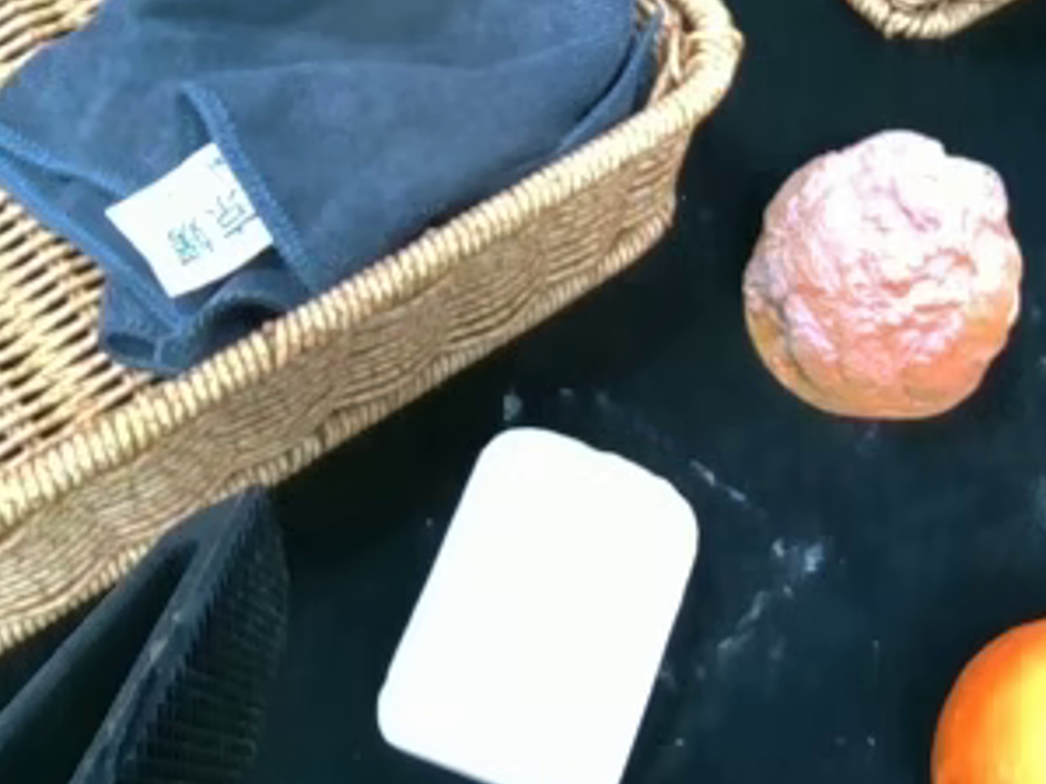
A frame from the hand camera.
If the white soap bar at [516, 687] is towed to the right on screen, is it being pulled toward the wrinkled fruit at [883, 271]?
Answer: Yes.
In standard pixel coordinates, does the wrinkled fruit at [883, 271] have a larger x-coordinate than the white soap bar at [516, 687]?
Answer: Yes.
Reading the photo row by row from the top, which of the white soap bar at [516, 687] or the wrinkled fruit at [883, 271] would you reach first?
Answer: The wrinkled fruit.
